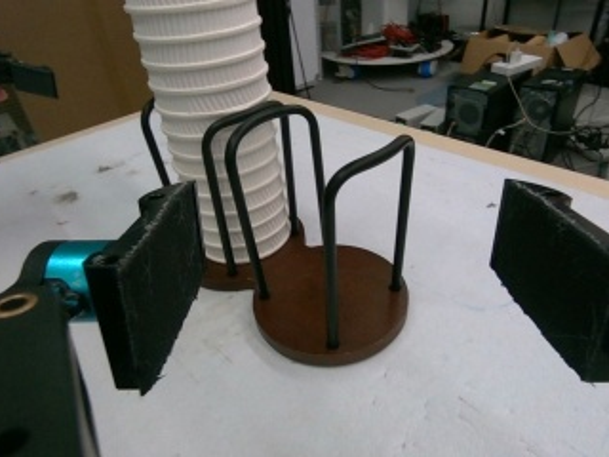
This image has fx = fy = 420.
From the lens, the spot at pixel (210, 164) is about 26 cm away.
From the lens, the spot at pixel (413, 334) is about 26 cm away.
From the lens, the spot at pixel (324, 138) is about 53 cm away.
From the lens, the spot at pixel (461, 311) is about 28 cm away.
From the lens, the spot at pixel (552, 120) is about 154 cm away.
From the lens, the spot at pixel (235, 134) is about 23 cm away.
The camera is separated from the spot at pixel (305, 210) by 39 cm.
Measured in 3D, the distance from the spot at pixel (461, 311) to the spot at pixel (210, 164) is 19 cm.
